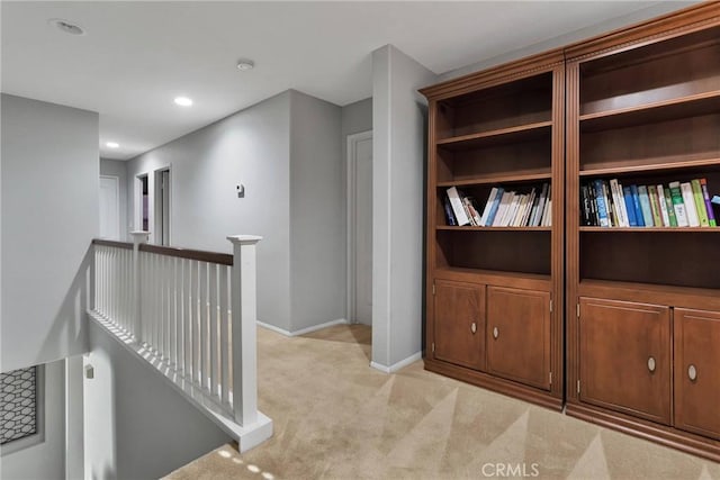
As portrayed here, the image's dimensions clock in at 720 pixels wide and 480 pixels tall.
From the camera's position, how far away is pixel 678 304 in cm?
174

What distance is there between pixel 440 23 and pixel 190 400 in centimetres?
276

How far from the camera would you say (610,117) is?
197 cm

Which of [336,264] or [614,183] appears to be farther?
[336,264]

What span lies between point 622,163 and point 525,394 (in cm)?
152

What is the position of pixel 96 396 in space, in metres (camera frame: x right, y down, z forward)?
(-2.75, 1.63, 3.71)

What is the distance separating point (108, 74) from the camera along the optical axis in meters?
3.06

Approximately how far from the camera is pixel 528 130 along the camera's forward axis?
2.27 meters

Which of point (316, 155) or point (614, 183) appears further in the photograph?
point (316, 155)

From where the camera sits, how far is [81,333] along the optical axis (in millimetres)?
3955

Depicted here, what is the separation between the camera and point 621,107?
2.13m

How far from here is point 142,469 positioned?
8.86 feet

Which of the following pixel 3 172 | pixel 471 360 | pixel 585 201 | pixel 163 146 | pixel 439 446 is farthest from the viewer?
pixel 163 146

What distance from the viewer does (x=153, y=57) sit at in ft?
9.05

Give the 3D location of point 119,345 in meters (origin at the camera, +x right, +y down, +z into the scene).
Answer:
(-2.08, 0.91, 3.08)

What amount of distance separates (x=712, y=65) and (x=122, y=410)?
474 centimetres

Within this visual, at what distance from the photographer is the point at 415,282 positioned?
2871 mm

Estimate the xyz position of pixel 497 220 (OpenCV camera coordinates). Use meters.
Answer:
(0.95, -0.13, 2.44)

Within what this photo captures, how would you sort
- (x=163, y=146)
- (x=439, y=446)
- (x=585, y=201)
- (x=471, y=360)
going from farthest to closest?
(x=163, y=146)
(x=471, y=360)
(x=585, y=201)
(x=439, y=446)

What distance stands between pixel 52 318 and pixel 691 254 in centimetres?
547

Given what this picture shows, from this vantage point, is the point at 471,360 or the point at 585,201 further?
the point at 471,360

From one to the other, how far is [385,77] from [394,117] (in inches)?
11.6

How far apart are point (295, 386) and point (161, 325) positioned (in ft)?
3.48
